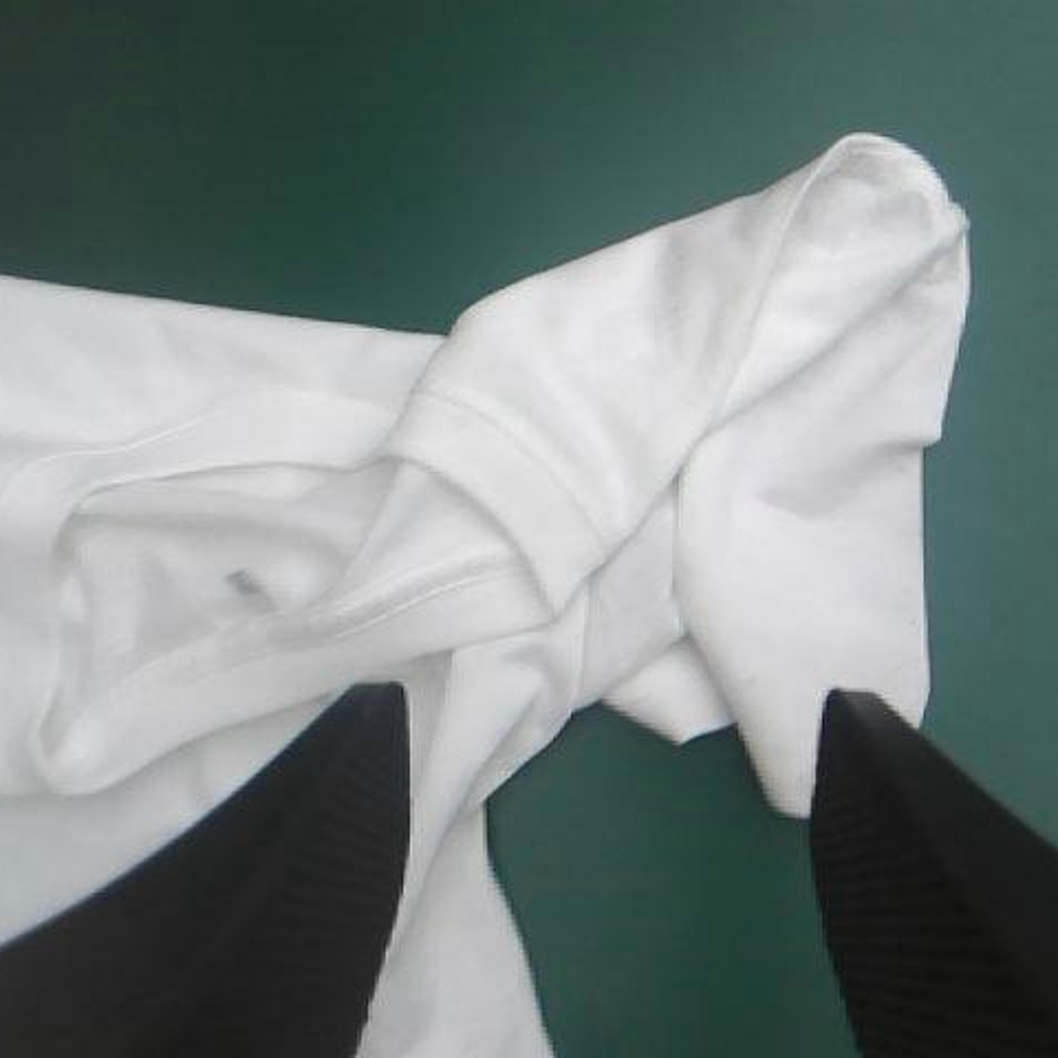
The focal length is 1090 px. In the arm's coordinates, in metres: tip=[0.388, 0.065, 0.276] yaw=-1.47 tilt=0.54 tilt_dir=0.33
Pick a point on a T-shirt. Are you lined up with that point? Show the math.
T-shirt: pixel (188, 519)
Spot straight below the gripper: (687, 703)
Gap right in the picture ≈ -0.143 m
Gap up in the picture ≈ 0.049 m
Picture right, in the arm's axes = (cos(yaw), sin(yaw)) = (cos(-1.47), sin(-1.47)) = (0.101, -0.995)
Picture up, in the arm's axes = (-sin(yaw), cos(yaw)) = (0.995, 0.101)
Move = gap right × picture right + gap up × picture up = -0.143 × (0.101, -0.995) + 0.049 × (0.995, 0.101) = (0.034, 0.147) m
Goal = tip + move = (0.388, 0.065) + (0.034, 0.147) = (0.422, 0.212) m
Distance to move = √(0.034² + 0.147²) = 0.151 m
Lined up (within 0.02 m)? 0.151 ≥ 0.02, so no
